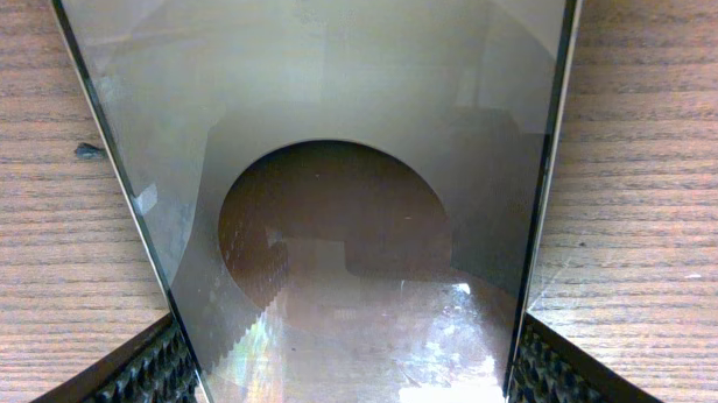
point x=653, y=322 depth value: 0.093 m
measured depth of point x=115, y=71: 0.068 m
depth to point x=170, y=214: 0.081 m
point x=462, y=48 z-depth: 0.065 m
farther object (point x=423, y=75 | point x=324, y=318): point x=324, y=318
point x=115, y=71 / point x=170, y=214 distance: 0.030 m
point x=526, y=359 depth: 0.086 m
